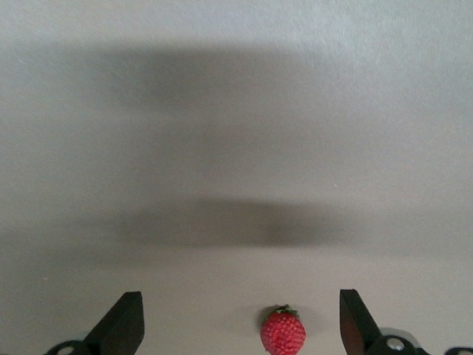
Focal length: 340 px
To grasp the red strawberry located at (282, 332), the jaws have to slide right.
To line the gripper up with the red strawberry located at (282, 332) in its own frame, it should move 2.4 cm to the right and 5.4 cm down.
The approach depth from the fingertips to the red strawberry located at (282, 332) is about 5.8 cm.
